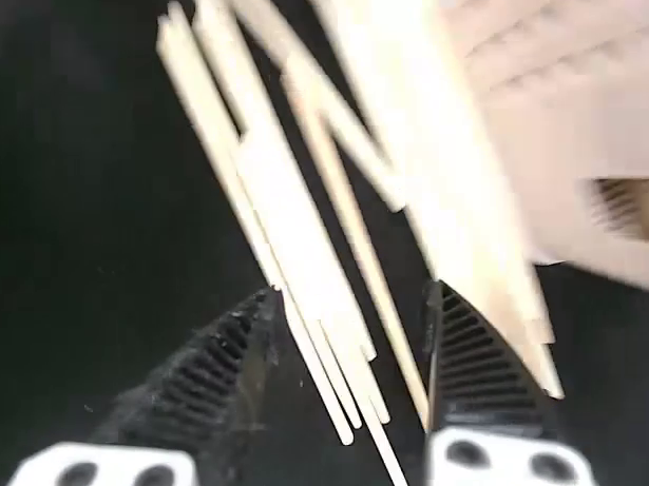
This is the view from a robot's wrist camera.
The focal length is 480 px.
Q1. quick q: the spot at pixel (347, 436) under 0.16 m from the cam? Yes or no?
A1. no

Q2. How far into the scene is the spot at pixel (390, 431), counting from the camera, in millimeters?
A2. The camera is 221 mm from the spot at pixel (390, 431).

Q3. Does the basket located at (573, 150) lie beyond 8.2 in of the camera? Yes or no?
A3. no

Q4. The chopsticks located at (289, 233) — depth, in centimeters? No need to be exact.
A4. It's about 20 cm away.

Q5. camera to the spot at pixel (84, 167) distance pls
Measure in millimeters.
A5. Approximately 182 mm.

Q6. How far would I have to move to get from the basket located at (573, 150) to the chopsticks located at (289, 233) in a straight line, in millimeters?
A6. Close to 107 mm.

